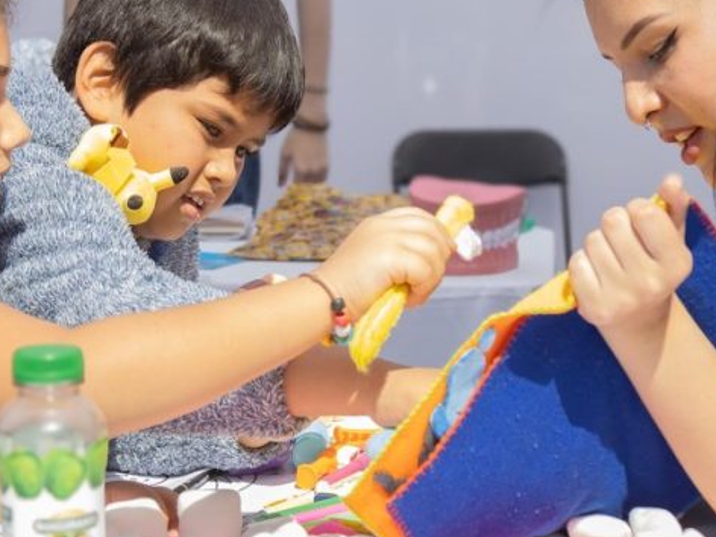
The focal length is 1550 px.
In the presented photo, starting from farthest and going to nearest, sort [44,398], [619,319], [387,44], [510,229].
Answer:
[387,44] > [510,229] > [619,319] > [44,398]

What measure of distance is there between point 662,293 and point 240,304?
31 centimetres

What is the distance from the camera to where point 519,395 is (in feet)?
3.44

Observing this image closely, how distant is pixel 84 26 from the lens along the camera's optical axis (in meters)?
1.67

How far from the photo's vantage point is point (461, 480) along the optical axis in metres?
1.04

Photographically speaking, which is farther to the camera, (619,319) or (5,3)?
(5,3)

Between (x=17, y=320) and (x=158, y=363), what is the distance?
10cm

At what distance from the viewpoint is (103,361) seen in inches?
42.3

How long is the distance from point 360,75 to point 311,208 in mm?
1640

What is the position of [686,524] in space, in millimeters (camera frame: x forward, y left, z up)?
(1212, -254, -197)

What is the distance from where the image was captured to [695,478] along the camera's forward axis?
107 cm

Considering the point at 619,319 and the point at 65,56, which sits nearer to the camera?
the point at 619,319

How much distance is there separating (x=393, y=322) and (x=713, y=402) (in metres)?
0.24

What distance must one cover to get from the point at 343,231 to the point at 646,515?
65.8 inches

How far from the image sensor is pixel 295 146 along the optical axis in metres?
3.27

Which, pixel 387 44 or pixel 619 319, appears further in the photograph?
pixel 387 44

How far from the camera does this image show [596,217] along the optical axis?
4.28 metres

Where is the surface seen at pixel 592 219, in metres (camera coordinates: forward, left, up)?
(4.44, -0.67, 0.14)

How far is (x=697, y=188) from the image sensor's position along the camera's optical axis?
4109 millimetres

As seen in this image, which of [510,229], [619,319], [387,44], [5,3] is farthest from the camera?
[387,44]

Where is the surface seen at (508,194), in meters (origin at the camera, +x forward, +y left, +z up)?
(2.78, -0.27, 0.13)

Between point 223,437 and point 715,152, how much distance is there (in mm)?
513

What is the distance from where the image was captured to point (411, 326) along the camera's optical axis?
8.53 ft
